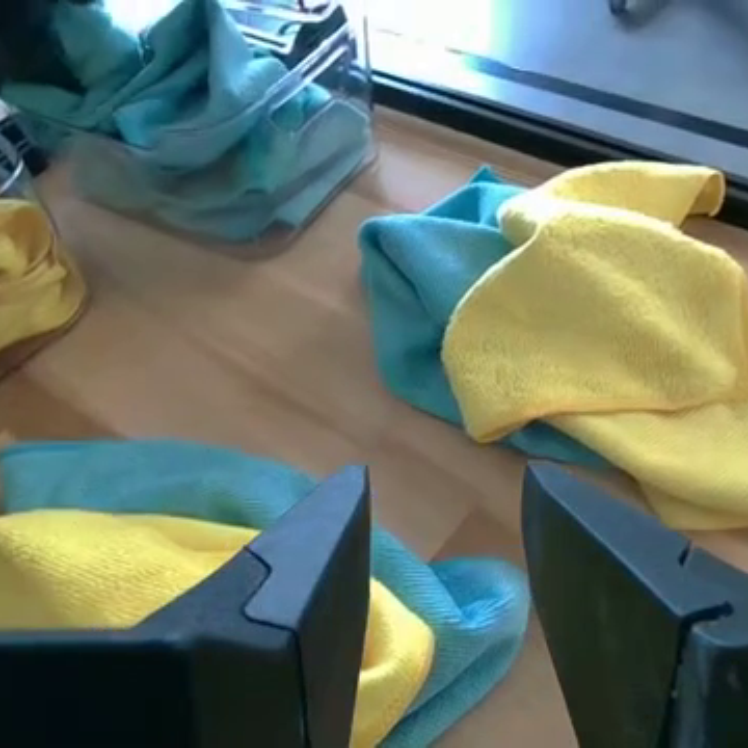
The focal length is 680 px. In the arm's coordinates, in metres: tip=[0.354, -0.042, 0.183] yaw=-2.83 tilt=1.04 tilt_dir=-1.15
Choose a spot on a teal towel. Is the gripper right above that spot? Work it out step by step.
Teal towel: at (181, 478)
Spot straight below the gripper: (511, 730)
Error right in the image ≈ -0.141 m
Error up in the image ≈ 0.105 m
Image right, in the arm's axes = (cos(yaw), sin(yaw)) = (cos(-2.83), sin(-2.83)) = (-0.952, -0.307)
Image up, in the arm's axes = (-sin(yaw), cos(yaw)) = (0.307, -0.952)
Move = error right × image right + error up × image up = -0.141 × (-0.952, -0.307) + 0.105 × (0.307, -0.952) = (0.166, -0.057) m
Target = tip + move = (0.354, -0.042) + (0.166, -0.057) = (0.520, -0.099) m
Length of the move = √(0.166² + (-0.057)²) = 0.176 m
Lined up (within 0.02 m)? 0.176 ≥ 0.02, so no
